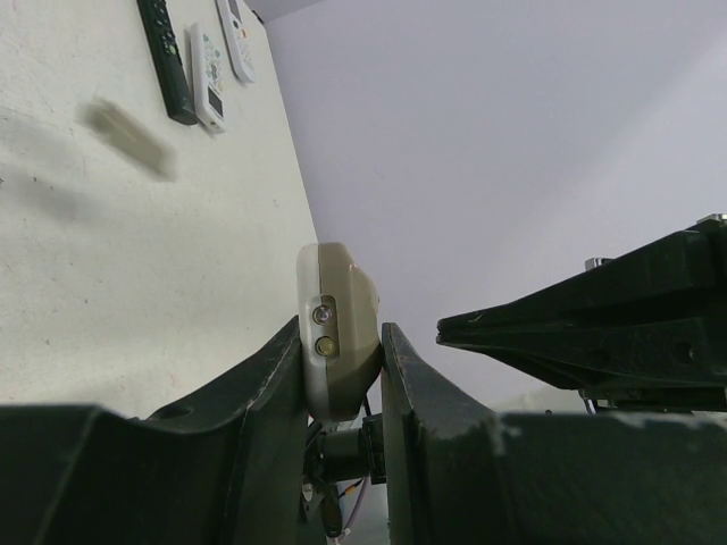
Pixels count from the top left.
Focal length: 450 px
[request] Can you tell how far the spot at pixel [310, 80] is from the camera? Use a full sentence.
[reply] From the viewpoint of this photo, the spot at pixel [310, 80] is 89.3 cm away.
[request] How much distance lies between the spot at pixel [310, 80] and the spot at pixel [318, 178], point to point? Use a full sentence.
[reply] The distance of the spot at pixel [310, 80] from the spot at pixel [318, 178] is about 20.0 cm.
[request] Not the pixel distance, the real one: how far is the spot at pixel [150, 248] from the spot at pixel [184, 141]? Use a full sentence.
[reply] A string stretched from the spot at pixel [150, 248] to the spot at pixel [184, 141] would measure 15.1 cm.
